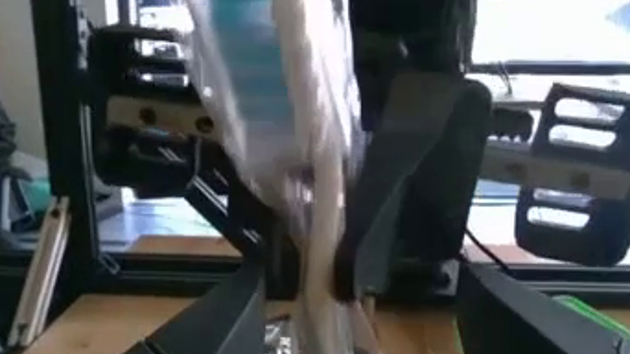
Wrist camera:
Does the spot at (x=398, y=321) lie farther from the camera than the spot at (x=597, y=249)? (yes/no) yes
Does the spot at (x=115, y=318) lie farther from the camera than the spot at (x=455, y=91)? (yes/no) yes
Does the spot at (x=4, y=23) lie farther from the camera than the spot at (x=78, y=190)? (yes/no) yes
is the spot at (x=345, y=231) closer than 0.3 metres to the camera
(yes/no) yes
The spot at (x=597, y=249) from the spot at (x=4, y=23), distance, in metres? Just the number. 3.300
